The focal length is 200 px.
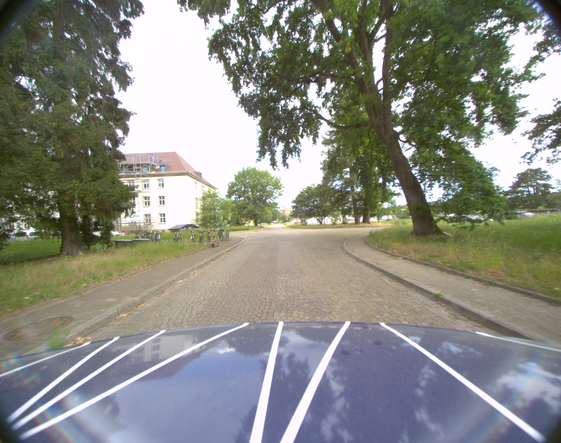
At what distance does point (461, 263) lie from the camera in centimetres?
575

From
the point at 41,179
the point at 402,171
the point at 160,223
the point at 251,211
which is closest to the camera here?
the point at 41,179

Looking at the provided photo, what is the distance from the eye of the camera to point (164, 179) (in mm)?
39769

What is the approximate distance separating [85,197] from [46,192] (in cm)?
119

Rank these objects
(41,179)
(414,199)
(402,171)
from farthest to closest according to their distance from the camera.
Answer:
1. (414,199)
2. (402,171)
3. (41,179)

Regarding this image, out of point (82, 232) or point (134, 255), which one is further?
point (82, 232)

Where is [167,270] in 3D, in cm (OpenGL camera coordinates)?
(-435, -180, -749)

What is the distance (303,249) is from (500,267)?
815 centimetres

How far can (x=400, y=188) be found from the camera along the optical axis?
14.4 metres

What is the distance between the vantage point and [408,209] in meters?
12.2

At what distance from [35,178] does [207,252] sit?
23.6 feet

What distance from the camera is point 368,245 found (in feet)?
37.0

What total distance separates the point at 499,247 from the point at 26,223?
1803cm

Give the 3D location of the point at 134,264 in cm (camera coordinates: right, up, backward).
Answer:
(-574, -159, -768)

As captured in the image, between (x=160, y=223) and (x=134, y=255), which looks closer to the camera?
(x=134, y=255)

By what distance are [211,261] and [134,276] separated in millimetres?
2981

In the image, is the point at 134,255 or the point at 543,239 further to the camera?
the point at 543,239

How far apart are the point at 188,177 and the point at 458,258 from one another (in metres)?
42.7

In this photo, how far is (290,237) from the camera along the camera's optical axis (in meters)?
20.0

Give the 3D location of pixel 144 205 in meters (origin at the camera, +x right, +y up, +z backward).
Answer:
(-27.36, 3.66, -39.22)

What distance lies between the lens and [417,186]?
11.5 meters

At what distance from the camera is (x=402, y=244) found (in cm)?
1084

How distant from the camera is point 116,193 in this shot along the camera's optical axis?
8715 mm
